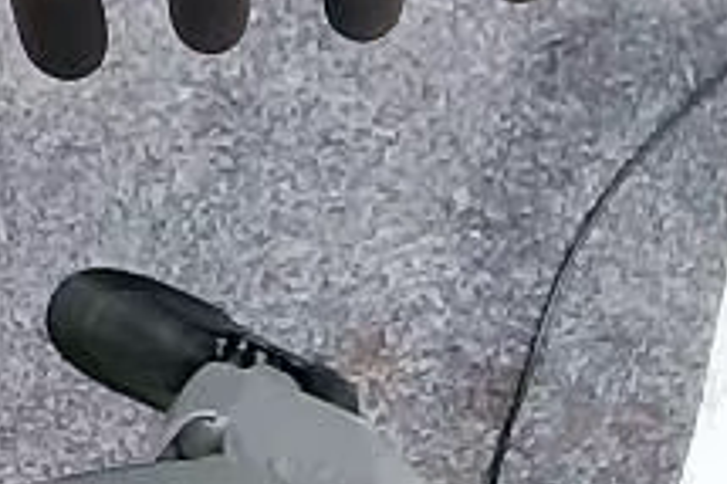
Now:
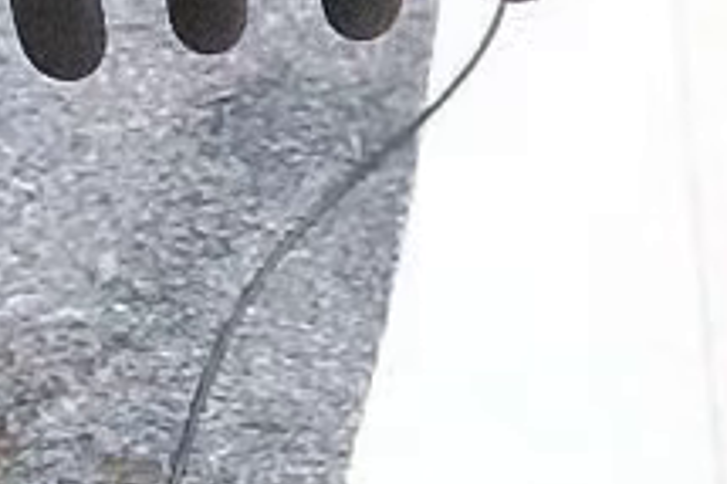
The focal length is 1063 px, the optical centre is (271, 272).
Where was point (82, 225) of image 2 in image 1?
[437, 163]
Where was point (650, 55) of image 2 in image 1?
out of view
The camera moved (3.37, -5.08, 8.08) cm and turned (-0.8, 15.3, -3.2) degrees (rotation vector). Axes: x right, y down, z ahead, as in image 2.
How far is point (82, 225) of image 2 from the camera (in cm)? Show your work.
Same point in image 1: (437, 163)
Lens distortion: small
With the camera's turn undone = (437, 163) rotated by (0.8, -15.3, 3.2) degrees = (158, 150)
Shift in x = 158 - 82 = 76 px
Pixels from centre = 158 - 271 = -113 px
Depth = (focal length · move right - pixels from centre · move ahead) / shift = (1063 · 3.37 - (-113) · 8.08) / 76 = (3582.31 - (-913.04)) / 76 = 4495.35 / 76 = 59.1 cm
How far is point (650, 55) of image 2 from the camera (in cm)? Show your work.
Same point in image 1: out of view, so can't triangulate
Depth by eye ≈ 75.8 cm
